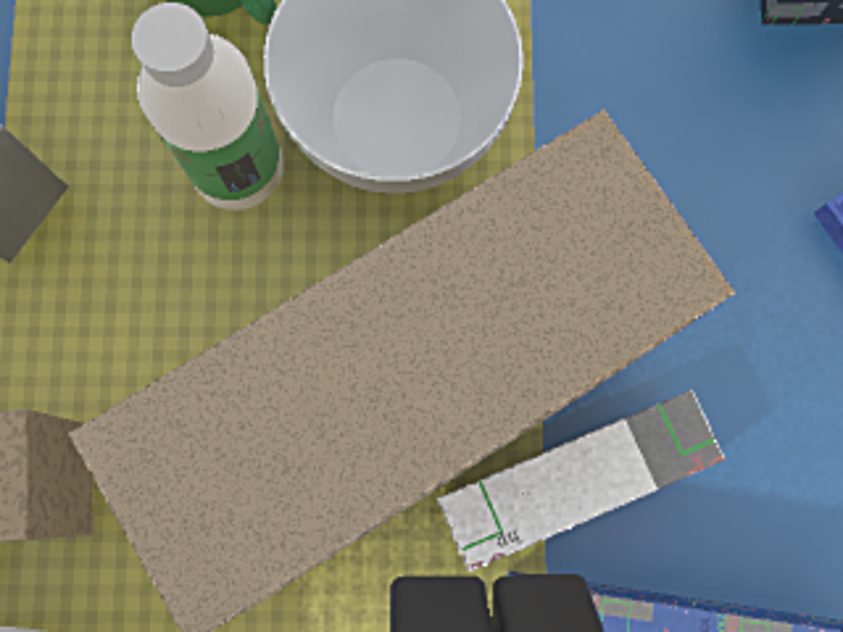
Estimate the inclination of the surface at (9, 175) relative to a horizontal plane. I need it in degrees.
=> 90
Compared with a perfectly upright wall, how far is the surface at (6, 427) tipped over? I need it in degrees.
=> 90
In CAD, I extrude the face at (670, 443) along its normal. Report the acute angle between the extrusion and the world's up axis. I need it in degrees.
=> 0
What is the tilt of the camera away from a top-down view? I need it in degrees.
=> 13
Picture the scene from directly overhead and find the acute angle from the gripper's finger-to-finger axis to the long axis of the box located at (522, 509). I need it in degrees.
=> 23
